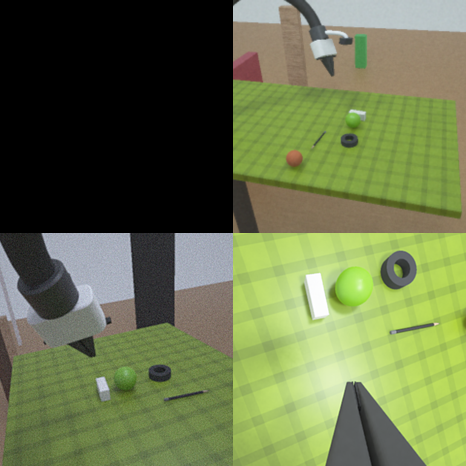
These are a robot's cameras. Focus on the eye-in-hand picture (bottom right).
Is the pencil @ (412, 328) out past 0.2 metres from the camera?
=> yes
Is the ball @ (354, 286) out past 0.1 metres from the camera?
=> yes
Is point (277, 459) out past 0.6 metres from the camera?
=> no
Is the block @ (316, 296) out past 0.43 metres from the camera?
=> no
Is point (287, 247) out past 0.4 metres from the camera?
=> no
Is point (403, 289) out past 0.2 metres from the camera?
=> yes
